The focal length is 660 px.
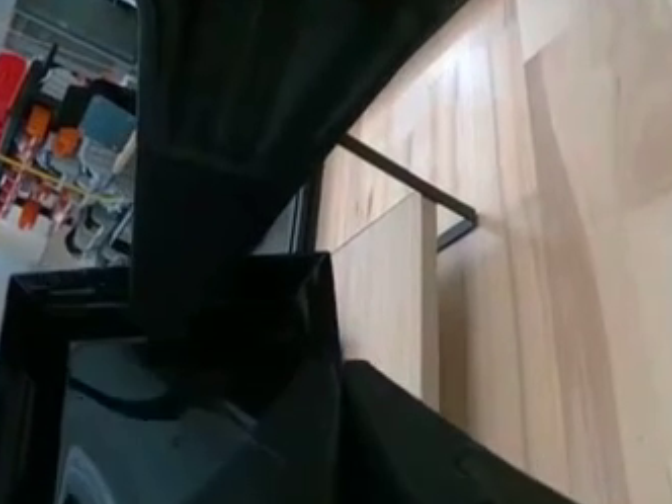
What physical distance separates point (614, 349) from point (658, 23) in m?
0.178

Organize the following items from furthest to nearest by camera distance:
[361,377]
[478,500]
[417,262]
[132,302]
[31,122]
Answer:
[31,122]
[417,262]
[132,302]
[361,377]
[478,500]

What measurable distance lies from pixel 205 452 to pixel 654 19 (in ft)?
1.151

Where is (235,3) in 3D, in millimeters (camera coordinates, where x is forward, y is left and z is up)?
(101, 16, 38)

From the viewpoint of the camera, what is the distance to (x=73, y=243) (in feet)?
10.809

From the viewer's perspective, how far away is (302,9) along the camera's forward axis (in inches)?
4.01

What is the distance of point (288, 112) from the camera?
109mm

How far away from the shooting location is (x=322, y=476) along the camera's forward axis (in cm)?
6.7

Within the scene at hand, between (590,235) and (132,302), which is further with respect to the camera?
(590,235)

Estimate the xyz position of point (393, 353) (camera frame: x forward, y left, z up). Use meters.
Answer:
(0.365, -0.031, -0.056)

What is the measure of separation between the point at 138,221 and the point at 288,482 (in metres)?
0.066

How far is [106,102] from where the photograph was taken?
2.491 meters

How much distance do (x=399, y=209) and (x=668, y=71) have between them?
0.526 feet

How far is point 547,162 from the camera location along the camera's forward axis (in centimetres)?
39.2

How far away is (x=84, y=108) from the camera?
8.438 ft

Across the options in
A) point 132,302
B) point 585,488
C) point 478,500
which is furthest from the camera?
point 585,488

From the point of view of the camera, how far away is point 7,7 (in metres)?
3.642

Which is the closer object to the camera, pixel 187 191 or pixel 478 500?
pixel 478 500

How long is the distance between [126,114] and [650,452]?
2.516 metres

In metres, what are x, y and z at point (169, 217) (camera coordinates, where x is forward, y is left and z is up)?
(0.114, 0.030, 0.006)

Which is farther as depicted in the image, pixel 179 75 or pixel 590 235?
pixel 590 235

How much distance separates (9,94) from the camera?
102.03 inches

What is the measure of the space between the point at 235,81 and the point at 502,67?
39.8 cm
